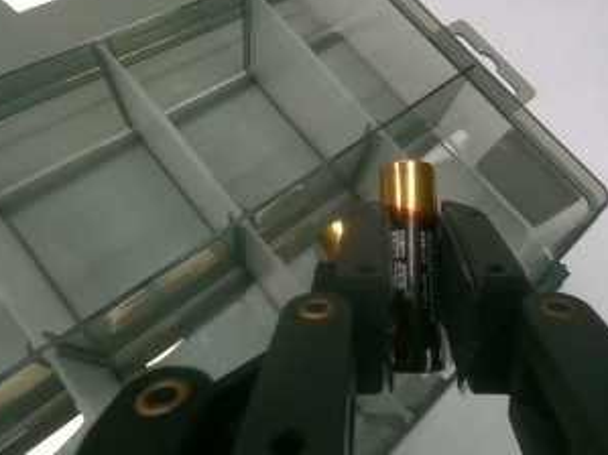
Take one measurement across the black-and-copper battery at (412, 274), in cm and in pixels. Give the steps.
True size ≈ 4.4 cm
Edge pixels: (407, 161), (417, 369)
Size in the image = sqrt((417 - 407)^2 + (369 - 161)^2) = 208 px
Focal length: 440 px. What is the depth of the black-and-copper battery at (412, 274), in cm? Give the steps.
Distance from the camera = focal length * true size / size in the image = 440 * 4.4 / 208 = 9.3 cm
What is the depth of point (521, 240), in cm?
17.7
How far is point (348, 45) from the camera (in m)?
0.194
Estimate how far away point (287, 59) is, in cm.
14.5
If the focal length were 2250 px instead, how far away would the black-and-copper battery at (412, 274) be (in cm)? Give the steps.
Distance from the camera = focal length * true size / size in the image = 2250 * 4.4 / 208 = 47.6 cm
